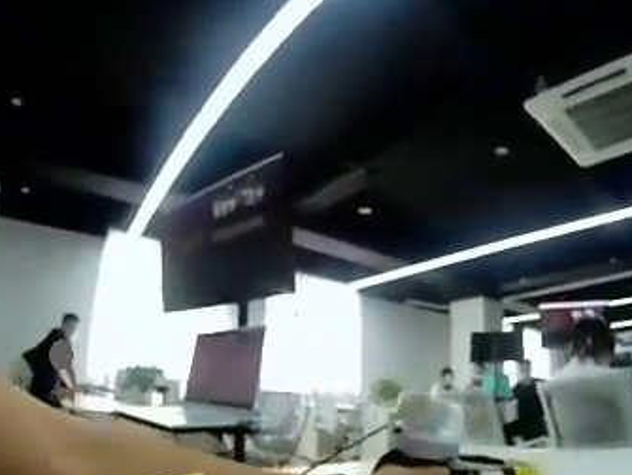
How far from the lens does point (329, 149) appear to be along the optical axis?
10.897 ft

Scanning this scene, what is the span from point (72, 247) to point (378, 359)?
4658mm

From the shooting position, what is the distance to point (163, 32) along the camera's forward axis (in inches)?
87.05

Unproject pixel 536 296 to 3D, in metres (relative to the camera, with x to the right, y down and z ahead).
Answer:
(3.486, 0.842, 5.599)

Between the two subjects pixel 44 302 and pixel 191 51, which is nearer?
pixel 191 51

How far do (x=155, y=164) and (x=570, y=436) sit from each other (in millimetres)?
3794

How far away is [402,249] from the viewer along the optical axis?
5100 mm

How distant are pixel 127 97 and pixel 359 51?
176.1 cm

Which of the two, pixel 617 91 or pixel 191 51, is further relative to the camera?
pixel 191 51

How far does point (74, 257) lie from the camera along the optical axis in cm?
445.1

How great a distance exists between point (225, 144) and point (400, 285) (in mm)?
3727

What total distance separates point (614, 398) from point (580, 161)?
1977mm

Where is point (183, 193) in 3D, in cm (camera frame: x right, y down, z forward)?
(-142.1, -51.1, 416.0)

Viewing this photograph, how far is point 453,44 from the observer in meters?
2.116

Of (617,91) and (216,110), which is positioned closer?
(617,91)

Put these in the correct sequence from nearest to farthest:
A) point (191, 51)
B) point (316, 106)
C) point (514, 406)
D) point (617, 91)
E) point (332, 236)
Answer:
1. point (617, 91)
2. point (191, 51)
3. point (316, 106)
4. point (514, 406)
5. point (332, 236)

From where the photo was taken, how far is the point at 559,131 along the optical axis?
2.215 m

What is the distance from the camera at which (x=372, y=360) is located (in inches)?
226.87

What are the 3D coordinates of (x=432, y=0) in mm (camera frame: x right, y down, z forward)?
(599, -1334, 1860)

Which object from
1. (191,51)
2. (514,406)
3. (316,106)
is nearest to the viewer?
(191,51)

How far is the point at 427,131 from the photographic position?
9.583 ft

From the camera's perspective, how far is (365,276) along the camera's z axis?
19.354 ft

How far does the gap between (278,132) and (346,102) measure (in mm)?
656
